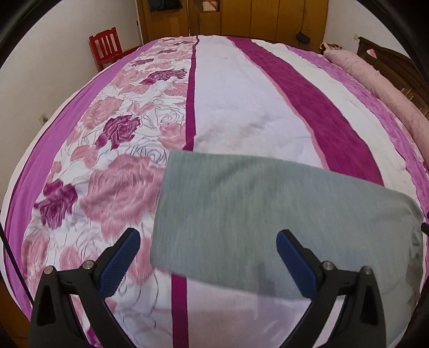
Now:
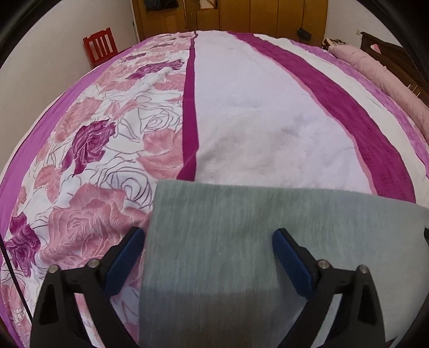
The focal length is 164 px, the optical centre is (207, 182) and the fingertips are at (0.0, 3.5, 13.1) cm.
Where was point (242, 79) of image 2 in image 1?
[230, 88]
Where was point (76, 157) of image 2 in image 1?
[110, 138]
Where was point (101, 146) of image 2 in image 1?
[130, 132]
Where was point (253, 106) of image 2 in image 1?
[233, 109]
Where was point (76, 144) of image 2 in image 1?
[108, 131]
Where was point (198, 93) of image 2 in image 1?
[196, 98]
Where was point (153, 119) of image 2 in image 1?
[166, 116]
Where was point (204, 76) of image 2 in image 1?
[201, 84]
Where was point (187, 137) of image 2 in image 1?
[188, 128]
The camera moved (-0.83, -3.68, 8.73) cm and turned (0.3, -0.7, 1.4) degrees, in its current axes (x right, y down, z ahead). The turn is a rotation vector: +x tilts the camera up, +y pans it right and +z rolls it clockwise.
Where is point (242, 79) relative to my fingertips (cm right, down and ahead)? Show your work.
In image 1: (230, 88)
Lens distortion: too large to triangulate
Depth ≈ 21.9 cm
Right of the camera ≈ 5.7 cm
Down from the camera ≈ -16.5 cm
From the fingertips = (right, down, depth) - fingertips = (5.7, -16.5, 21.9) - (0.0, 3.5, 13.1) = (5.7, -20.0, 8.8) cm
Between the fingers? no
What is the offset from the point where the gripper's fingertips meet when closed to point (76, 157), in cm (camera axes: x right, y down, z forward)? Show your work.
In image 1: (110, 138)
Lens distortion: too large to triangulate
Depth ≈ 13.8 cm
Right of the camera ≈ -14.6 cm
Down from the camera ≈ -2.9 cm
From the fingertips = (right, down, depth) - fingertips = (-14.6, -2.9, 13.8) - (0.0, 3.5, 13.1) = (-14.6, -6.4, 0.7) cm
Between the fingers? no
